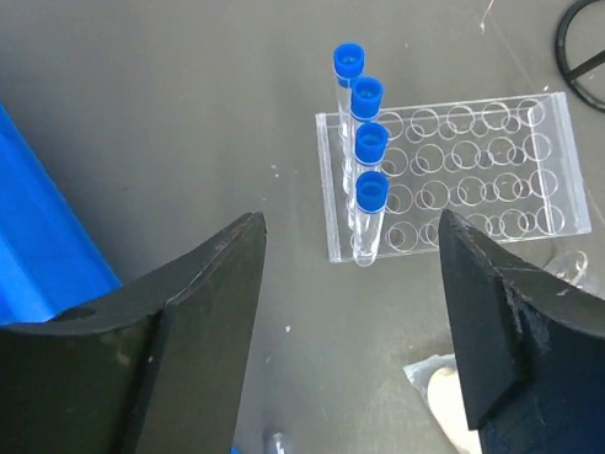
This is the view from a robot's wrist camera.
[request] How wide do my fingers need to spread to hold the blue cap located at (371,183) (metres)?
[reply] The blue cap located at (371,183) has a width of 0.012 metres.
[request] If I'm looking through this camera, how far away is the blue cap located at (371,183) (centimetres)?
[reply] From where the picture was taken, the blue cap located at (371,183) is about 19.2 centimetres away.
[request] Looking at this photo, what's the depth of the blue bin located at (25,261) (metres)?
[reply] The blue bin located at (25,261) sits 0.182 metres from the camera.
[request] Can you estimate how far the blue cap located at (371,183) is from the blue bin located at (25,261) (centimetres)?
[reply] distance from the blue bin located at (25,261) to the blue cap located at (371,183) is roughly 13.7 centimetres
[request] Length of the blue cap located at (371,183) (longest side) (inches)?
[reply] Measured end to end, the blue cap located at (371,183) is approximately 0.7 inches.
